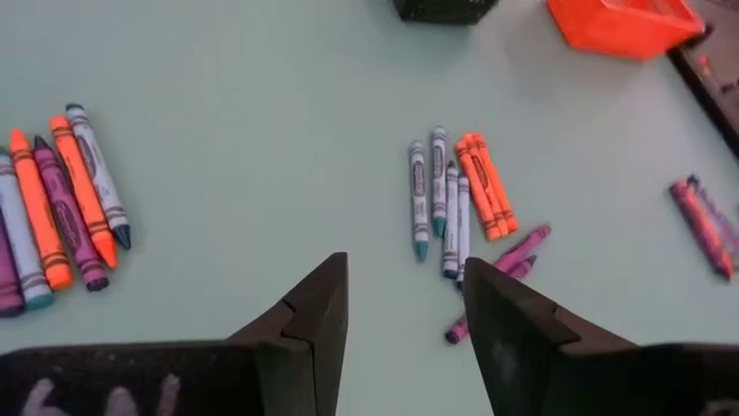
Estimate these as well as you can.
Q: If a rail moved the gripper sideways until it reached the orange crayon at (86, 195), would it carry the gripper right or left in the camera image?
A: Left.
Q: Within the frame, could more equal-width items be lined up side by side to the right of the purple crayon at (67, 213) than to its left?
A: Yes.
